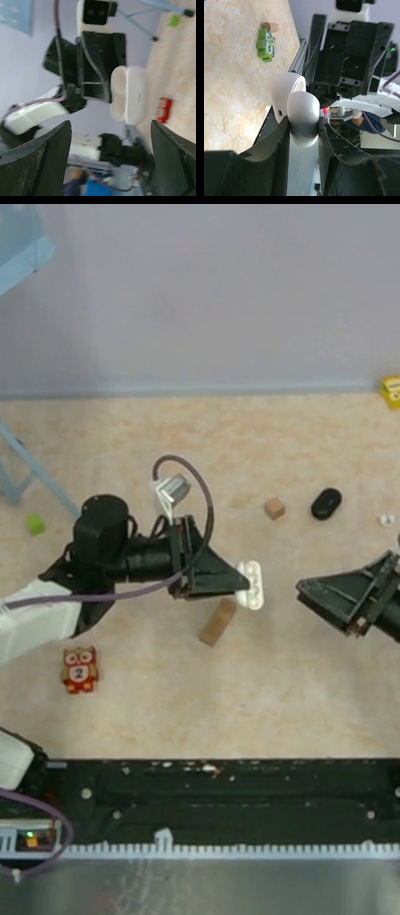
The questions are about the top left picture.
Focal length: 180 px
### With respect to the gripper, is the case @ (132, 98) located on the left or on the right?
Right

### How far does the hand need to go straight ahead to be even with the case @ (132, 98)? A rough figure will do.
4cm

